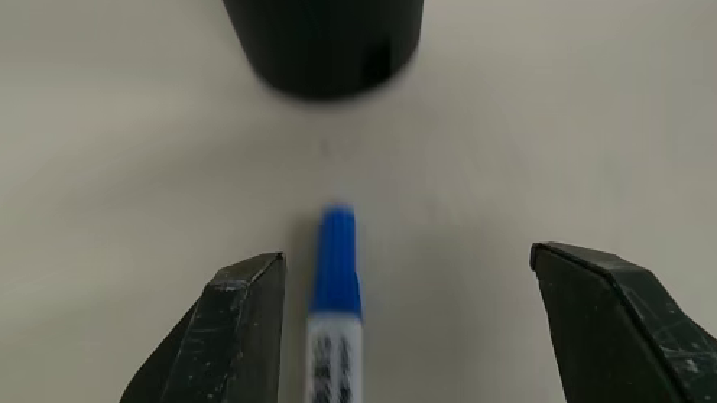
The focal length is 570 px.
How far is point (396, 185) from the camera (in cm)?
14.3
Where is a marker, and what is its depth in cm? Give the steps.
Pixel: (331, 361)
Edge pixels: (307, 358), (362, 358)
Size in pixels = 362 - 307 = 55 px
Actual size ~ 1.1 cm
Distance from the camera = focal length * actual size / size in pixels = 570 * 1.1 / 55 = 11.4 cm
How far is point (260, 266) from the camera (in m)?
0.091
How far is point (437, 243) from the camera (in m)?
0.133
